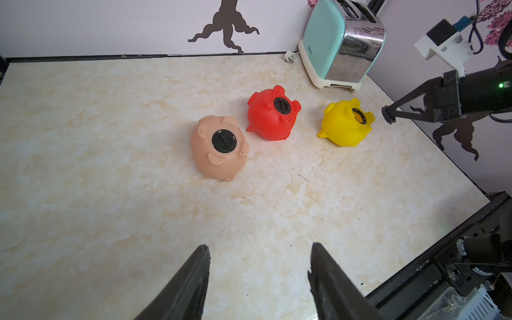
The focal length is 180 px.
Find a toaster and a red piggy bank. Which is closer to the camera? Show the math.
Toaster: pixel (342, 42), depth ~ 50.9 cm
Red piggy bank: pixel (272, 112), depth ~ 38.2 cm
Depths: 38.2 < 50.9
Closer to the camera: red piggy bank
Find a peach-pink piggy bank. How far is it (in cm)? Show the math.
Pixel: (219, 146)
Endpoints: (194, 160), (243, 136)
Size in the image = sqrt((243 - 194)**2 + (160 - 136)**2) = 55 px
Physical size ~ 9.7 cm
Depth = focal length * physical size / size in the image = 180 * 9.7 / 55 = 31.7 cm
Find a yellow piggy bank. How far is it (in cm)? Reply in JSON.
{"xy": [345, 122], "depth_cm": 42.2}
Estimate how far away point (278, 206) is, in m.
0.376
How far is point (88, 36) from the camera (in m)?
0.474
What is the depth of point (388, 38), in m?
0.733
